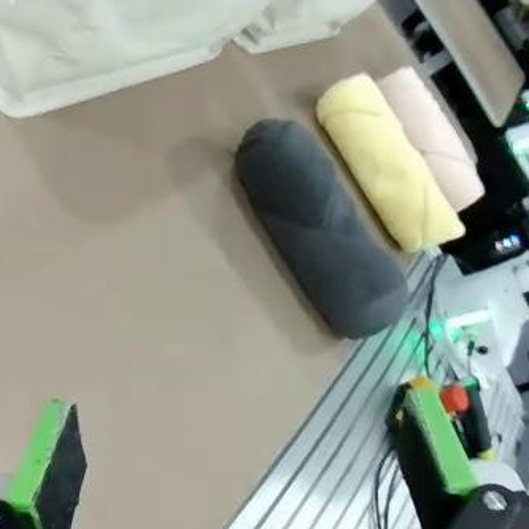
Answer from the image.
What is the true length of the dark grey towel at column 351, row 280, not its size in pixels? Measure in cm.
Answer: 20.3 centimeters
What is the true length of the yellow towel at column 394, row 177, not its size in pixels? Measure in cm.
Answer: 21.3 centimeters
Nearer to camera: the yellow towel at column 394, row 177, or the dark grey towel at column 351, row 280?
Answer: the dark grey towel
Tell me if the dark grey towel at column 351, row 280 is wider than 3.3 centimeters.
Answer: yes
